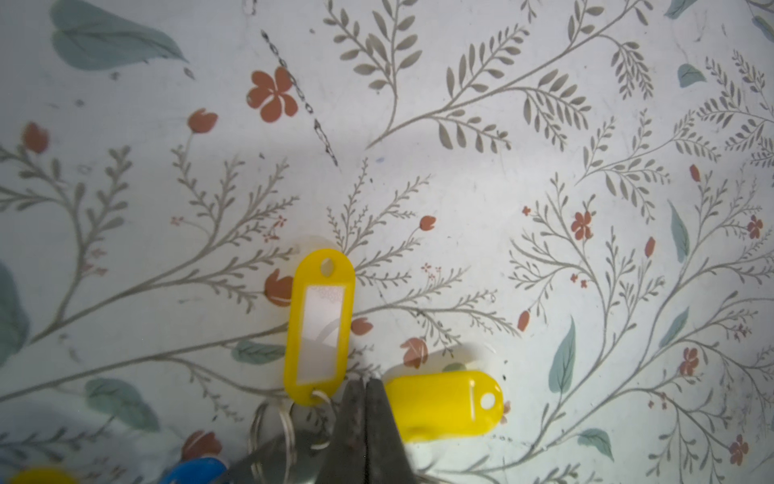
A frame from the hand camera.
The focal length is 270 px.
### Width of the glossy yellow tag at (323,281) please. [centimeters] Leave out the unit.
2.1

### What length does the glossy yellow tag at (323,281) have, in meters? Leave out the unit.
0.051

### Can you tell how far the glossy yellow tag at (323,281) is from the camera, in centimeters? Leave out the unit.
9.3

